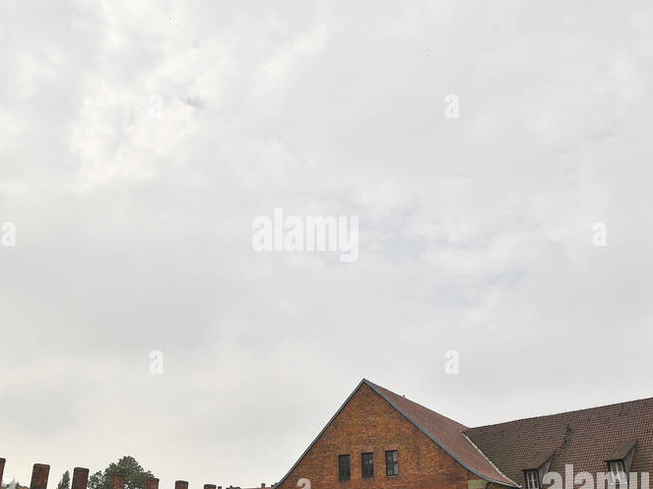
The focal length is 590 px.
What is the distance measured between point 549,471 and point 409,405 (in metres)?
9.58

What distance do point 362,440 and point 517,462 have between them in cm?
1116

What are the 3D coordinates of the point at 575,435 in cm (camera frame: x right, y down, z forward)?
(1637, 1267, 3862)

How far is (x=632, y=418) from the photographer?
123ft

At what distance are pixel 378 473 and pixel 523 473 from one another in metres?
10.2

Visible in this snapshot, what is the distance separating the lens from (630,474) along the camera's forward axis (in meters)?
33.9

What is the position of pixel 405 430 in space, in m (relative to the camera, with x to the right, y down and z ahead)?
(4.61, 11.05, 34.24)

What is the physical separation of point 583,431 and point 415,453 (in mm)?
12964

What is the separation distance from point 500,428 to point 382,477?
13.3m

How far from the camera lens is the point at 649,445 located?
3513cm

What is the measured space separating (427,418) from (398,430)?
268 inches

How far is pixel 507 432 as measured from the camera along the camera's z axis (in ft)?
139

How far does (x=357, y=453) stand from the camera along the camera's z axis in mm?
35451

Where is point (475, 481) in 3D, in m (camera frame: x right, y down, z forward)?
(7.86, 12.65, 30.74)

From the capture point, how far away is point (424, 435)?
33.5 meters

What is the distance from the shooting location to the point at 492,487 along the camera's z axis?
3261cm

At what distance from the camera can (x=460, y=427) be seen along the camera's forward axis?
46012 mm

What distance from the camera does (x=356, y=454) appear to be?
35445mm
